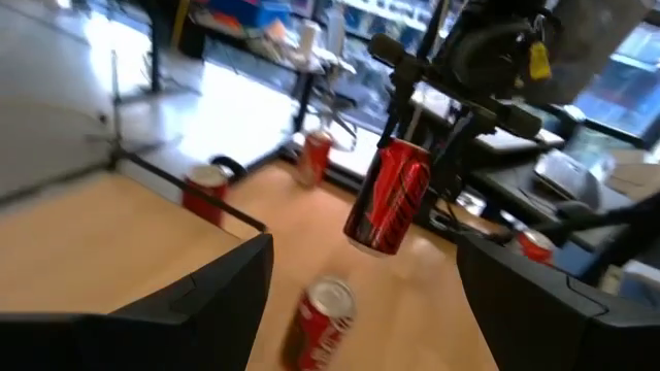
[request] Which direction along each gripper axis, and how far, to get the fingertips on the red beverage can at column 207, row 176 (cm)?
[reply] Left by 18.8 centimeters, down by 8.9 centimeters, forward by 35.0 centimeters.
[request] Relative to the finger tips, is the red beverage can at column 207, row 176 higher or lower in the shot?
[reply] Higher.
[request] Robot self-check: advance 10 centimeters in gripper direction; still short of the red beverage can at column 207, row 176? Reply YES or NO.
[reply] YES.
